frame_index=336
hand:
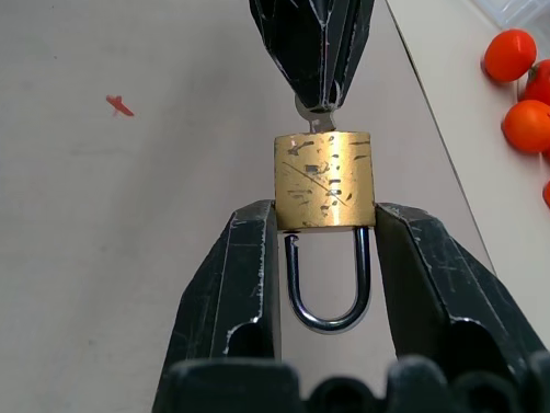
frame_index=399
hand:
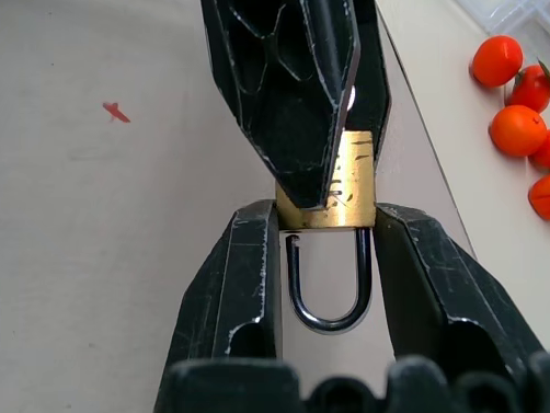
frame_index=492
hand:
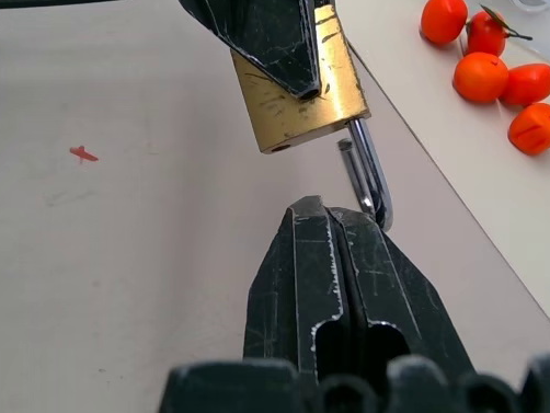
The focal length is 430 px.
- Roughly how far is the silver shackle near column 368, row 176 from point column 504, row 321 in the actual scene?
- About 9 in.
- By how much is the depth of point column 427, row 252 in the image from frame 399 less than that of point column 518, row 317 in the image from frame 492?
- 7 in.
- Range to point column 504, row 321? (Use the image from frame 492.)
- About 10 in.
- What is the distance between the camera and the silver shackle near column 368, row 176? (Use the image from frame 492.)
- About 4 in.
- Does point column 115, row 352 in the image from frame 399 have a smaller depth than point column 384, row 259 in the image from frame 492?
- No.
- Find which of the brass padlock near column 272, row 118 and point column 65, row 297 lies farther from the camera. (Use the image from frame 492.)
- Point column 65, row 297.
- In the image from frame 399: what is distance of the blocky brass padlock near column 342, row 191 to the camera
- About 4 in.
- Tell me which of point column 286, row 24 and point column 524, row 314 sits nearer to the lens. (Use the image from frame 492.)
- Point column 286, row 24.
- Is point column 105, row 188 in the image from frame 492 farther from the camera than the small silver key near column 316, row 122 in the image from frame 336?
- Yes.
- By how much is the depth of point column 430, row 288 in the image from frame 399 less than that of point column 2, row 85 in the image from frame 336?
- 5 in.
